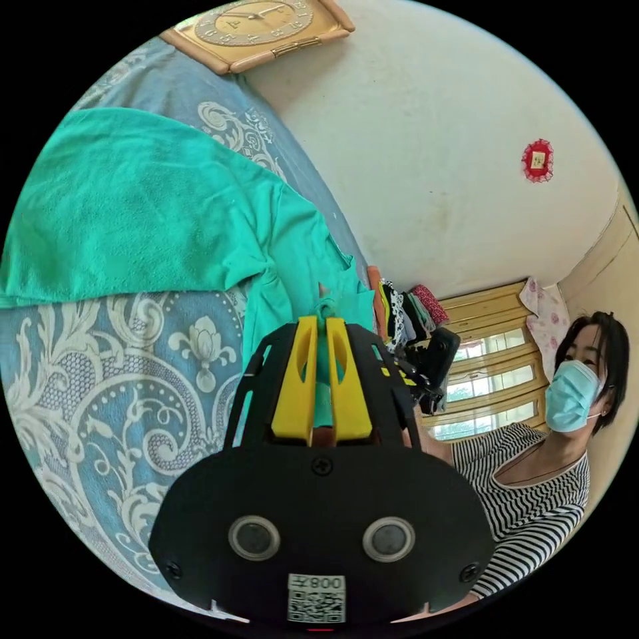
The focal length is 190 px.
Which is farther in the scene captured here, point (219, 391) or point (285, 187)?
point (285, 187)

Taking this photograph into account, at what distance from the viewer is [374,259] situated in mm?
1272

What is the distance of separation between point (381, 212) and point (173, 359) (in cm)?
106.6

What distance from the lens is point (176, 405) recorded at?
0.117 m

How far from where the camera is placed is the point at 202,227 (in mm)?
163

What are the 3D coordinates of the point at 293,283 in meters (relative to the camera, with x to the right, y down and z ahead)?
(-0.049, -0.073, 0.321)

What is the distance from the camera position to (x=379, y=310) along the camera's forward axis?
1.094 meters

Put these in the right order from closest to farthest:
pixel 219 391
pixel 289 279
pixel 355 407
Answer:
pixel 355 407, pixel 219 391, pixel 289 279

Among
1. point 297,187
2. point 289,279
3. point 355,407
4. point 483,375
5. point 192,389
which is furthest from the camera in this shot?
point 483,375

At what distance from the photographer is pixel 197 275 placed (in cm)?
15.2

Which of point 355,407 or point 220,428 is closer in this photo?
point 355,407

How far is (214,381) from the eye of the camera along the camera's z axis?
159 mm

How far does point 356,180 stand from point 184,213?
0.816 meters

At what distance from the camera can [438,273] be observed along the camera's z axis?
1450 mm

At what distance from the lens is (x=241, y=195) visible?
219 millimetres

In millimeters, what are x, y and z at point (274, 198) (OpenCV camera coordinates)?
(-90, -241, 301)

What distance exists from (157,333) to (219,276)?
0.288 ft

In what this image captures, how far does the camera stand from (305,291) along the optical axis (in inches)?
13.94

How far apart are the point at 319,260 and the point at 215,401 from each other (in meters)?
0.388

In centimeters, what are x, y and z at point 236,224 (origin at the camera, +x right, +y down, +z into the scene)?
(-11.2, -13.2, 21.1)

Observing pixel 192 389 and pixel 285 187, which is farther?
pixel 285 187

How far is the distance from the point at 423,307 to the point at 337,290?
1.252 meters

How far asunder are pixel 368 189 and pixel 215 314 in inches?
35.37
